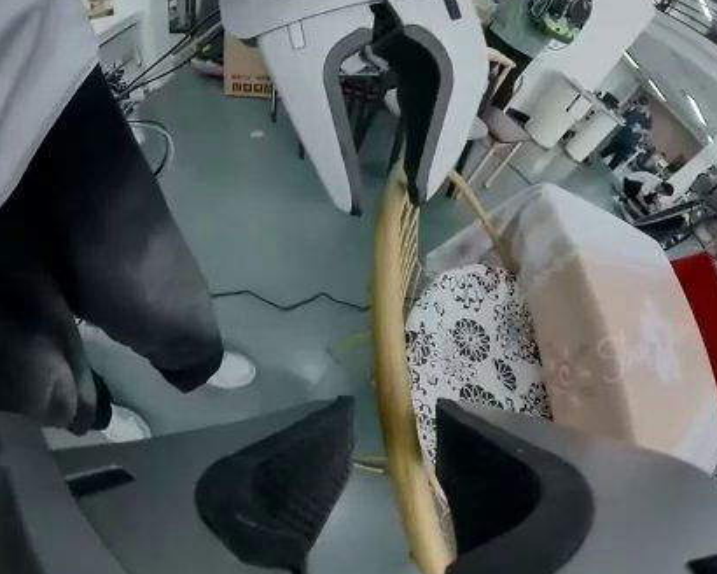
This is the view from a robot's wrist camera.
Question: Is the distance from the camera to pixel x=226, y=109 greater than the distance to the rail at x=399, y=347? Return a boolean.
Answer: true

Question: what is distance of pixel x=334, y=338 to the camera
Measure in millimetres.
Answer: 867 millimetres

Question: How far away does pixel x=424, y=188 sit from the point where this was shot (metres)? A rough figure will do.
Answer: 0.14 metres

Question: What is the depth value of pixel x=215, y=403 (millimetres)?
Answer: 697 millimetres

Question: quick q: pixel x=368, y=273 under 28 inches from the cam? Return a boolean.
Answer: false

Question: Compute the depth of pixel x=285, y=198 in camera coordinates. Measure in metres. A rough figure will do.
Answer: 1.07 metres

